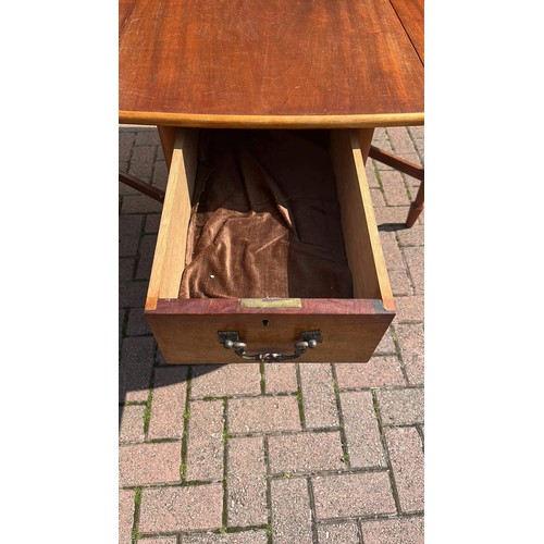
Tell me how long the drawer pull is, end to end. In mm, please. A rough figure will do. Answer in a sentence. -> The overall length of the drawer pull works out to 120 mm.
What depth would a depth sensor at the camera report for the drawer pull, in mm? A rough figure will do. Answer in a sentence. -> From the lens, the drawer pull is about 809 mm away.
